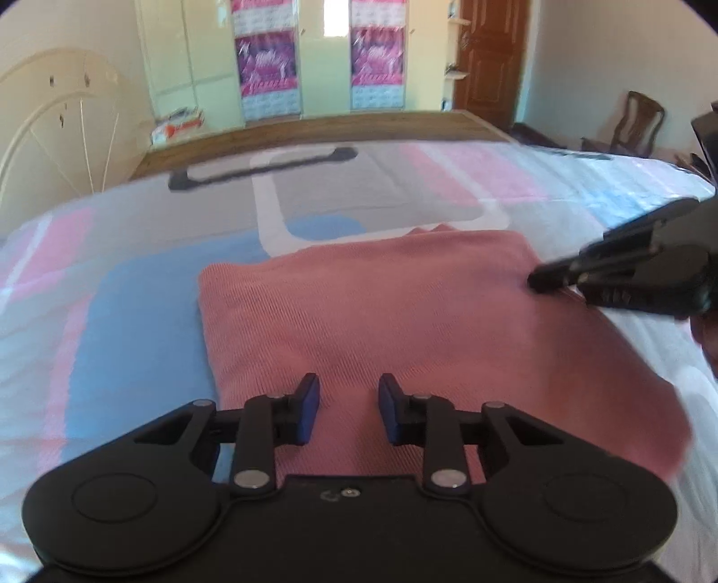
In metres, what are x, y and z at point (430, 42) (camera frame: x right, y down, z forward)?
(0.539, -1.839, 1.748)

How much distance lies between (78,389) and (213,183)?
254 millimetres

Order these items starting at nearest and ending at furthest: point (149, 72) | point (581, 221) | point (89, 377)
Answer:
point (89, 377)
point (581, 221)
point (149, 72)

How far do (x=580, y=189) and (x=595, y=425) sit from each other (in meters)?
0.347

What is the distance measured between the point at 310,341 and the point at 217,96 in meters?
2.213

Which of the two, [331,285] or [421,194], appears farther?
[421,194]

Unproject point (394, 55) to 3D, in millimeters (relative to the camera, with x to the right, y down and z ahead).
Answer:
(280, -1698, 1792)

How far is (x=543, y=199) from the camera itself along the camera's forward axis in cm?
31.5

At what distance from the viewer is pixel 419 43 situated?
1742 mm

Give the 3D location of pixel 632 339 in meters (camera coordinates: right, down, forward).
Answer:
(0.213, 0.026, 0.186)

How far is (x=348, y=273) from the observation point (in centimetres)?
18.5

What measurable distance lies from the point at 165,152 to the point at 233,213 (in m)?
1.556

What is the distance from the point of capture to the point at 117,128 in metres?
1.066

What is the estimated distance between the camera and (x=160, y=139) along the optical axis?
1.471m

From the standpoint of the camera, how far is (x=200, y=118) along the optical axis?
66.25 inches

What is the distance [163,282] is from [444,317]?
7.82 inches

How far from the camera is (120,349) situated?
179 millimetres

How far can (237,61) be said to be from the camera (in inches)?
61.63

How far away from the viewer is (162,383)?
0.546 ft

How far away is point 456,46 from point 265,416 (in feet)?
10.304

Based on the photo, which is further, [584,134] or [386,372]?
[584,134]

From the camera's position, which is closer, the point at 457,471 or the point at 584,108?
the point at 457,471

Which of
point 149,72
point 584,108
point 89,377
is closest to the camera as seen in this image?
point 89,377
